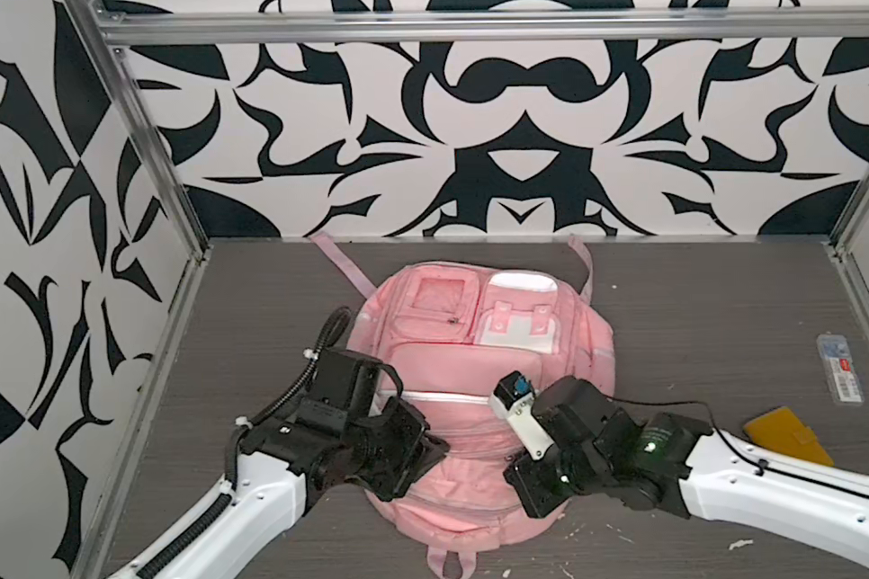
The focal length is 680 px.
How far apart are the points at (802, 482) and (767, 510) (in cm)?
3.6
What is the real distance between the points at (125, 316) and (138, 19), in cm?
42.8
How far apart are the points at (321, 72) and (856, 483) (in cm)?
89.0
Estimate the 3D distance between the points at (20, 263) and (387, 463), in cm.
52.3
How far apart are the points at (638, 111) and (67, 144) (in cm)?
83.6
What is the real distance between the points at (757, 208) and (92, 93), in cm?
110.8
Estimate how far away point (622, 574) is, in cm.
86.8
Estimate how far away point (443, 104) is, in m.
1.077
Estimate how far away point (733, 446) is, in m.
0.565
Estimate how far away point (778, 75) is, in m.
1.039
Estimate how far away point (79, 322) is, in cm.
94.8
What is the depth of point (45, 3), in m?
0.891
